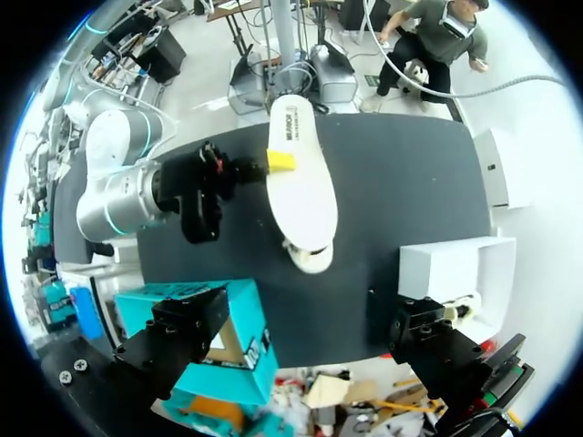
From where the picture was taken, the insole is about 23.9 centimetres away.
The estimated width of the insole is 8.1 centimetres.
